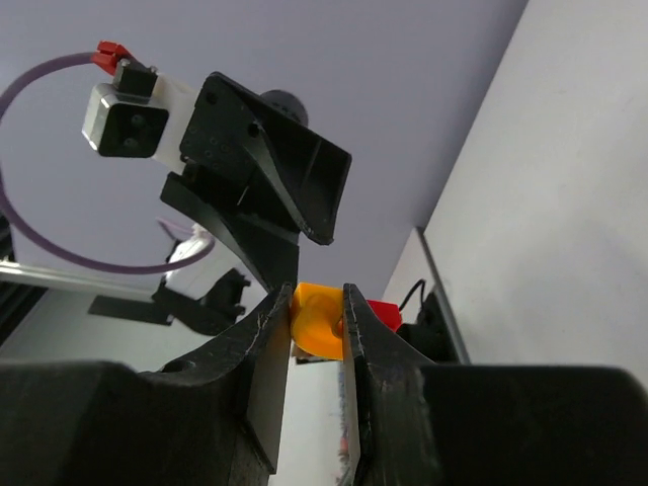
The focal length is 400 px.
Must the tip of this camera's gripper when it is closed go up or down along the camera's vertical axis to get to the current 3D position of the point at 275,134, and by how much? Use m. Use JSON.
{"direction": "up", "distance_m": 0.085}

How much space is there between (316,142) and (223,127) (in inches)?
2.26

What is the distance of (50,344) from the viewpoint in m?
2.588

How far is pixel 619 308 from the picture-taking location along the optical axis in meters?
0.354

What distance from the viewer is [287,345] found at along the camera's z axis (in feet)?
0.428

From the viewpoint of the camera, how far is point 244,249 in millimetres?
243

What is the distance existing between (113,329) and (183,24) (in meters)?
2.632

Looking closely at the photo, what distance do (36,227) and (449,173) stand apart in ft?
2.913

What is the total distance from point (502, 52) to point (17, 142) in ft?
2.948

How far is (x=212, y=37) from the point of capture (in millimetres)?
657

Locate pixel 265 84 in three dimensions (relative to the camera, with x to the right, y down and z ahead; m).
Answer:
(-0.117, -0.277, 0.702)

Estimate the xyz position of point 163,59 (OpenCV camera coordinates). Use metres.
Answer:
(-0.289, -0.312, 0.675)

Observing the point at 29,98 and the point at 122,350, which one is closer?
the point at 29,98

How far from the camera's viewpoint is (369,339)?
0.090 meters

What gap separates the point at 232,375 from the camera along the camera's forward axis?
0.067 metres

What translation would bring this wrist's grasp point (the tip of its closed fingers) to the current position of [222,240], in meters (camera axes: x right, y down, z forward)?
(-0.066, -0.019, 0.108)

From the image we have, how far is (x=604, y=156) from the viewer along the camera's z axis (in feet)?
1.321

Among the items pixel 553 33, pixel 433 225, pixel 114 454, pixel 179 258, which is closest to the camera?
pixel 114 454

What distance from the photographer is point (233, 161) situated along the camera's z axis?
268 millimetres

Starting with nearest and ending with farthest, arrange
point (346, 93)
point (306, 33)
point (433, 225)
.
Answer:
1. point (306, 33)
2. point (346, 93)
3. point (433, 225)

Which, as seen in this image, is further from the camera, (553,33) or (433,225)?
(433,225)

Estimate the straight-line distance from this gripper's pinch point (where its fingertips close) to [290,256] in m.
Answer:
0.115

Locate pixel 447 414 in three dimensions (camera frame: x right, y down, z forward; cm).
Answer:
(1.0, 1.5, 3.4)

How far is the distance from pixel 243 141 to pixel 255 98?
2.9 cm

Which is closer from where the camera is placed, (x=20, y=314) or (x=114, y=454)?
(x=114, y=454)

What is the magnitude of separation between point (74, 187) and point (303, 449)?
2.082m

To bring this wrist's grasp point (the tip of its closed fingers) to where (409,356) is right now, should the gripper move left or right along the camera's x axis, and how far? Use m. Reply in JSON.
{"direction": "right", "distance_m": 0.021}
